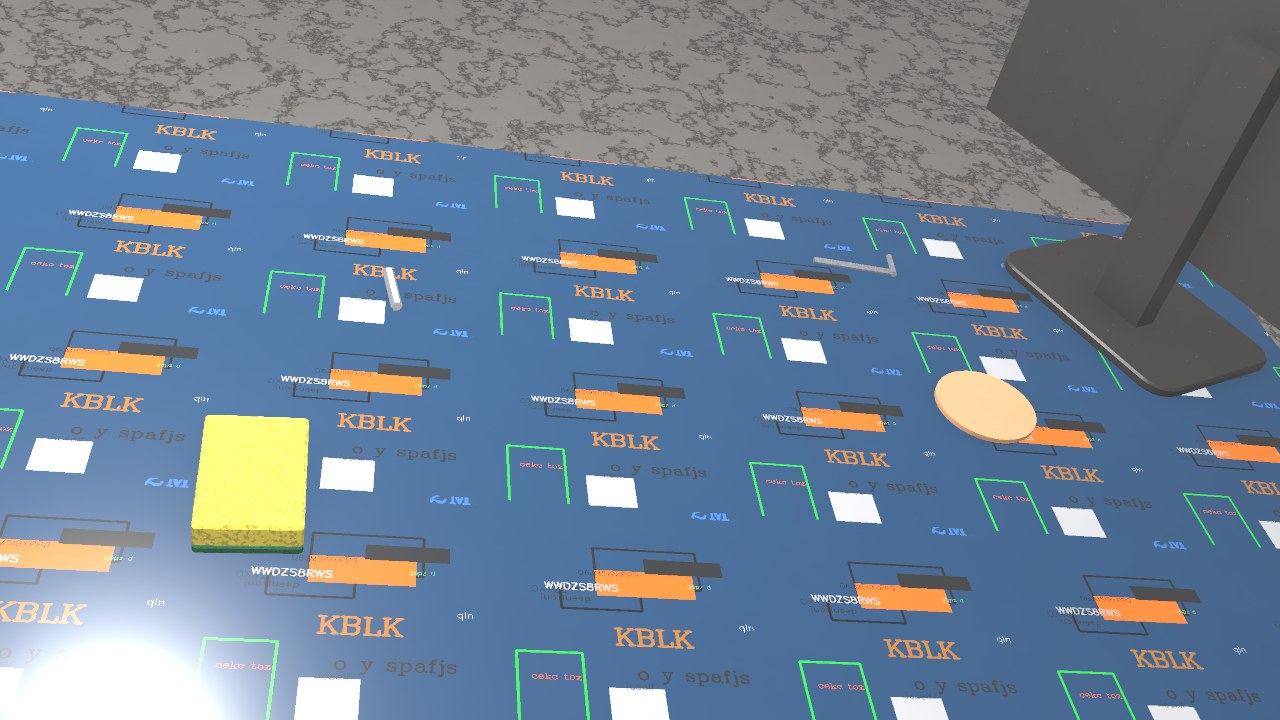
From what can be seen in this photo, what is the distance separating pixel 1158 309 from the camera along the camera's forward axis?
4.022 feet

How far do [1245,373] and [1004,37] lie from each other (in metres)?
3.132

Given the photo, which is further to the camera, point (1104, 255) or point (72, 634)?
point (1104, 255)

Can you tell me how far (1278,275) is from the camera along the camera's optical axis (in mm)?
1122

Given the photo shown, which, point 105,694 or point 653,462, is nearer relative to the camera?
point 105,694

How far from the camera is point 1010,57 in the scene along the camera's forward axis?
132.5 cm

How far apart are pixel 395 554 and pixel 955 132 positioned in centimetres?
294.3

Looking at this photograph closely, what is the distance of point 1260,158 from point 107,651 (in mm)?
972

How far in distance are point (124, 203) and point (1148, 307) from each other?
2.985ft

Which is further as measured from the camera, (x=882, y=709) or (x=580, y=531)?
(x=580, y=531)

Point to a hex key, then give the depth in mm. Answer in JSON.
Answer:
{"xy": [859, 266], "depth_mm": 1222}

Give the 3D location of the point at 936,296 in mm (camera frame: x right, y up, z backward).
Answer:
(276, 59, -1217)

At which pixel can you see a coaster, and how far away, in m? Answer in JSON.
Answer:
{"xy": [985, 407], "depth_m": 1.091}

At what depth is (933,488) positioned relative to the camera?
1003 millimetres

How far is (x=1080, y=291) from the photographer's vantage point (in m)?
1.257

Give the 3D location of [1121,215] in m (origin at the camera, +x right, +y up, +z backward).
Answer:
(1.226, 0.368, -3.330)

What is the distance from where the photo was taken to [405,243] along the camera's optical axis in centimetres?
111.3

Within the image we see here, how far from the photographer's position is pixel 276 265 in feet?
3.458

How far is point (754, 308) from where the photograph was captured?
1.142 metres
